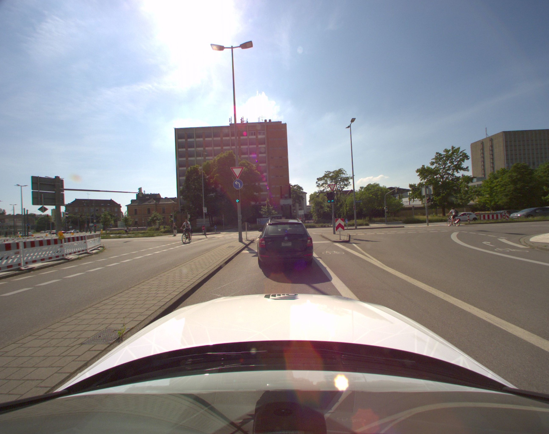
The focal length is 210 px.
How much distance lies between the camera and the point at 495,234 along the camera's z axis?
463 inches

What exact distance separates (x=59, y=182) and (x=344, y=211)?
5379cm

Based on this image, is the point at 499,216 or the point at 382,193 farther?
the point at 382,193

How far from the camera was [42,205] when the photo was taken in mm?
17165

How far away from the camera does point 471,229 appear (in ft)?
47.1

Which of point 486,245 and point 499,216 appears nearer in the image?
point 486,245

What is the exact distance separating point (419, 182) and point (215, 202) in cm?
4603

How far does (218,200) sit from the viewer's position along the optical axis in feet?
159

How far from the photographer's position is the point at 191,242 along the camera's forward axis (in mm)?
15859

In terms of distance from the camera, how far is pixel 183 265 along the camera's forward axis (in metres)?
6.33

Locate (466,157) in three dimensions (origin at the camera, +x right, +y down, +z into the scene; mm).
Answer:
(38706, -11832, 42179)

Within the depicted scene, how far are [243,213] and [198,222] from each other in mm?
21913

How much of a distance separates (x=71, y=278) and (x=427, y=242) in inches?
572

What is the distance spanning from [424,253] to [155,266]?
32.6 feet

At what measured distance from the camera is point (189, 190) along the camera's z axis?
163 feet

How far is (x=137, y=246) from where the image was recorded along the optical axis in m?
15.5

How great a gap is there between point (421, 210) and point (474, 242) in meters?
52.3

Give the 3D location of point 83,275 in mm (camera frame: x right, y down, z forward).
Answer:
(-6074, 1840, 6422)

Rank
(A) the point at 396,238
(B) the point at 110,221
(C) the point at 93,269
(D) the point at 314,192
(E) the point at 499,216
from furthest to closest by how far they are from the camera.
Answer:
1. (D) the point at 314,192
2. (B) the point at 110,221
3. (E) the point at 499,216
4. (A) the point at 396,238
5. (C) the point at 93,269

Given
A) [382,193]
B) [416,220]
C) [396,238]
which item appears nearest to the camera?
[396,238]

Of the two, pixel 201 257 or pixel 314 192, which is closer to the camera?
pixel 201 257

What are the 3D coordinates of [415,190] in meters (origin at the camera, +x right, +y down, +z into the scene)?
(30.90, -5.52, 46.13)

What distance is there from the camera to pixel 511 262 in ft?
20.4
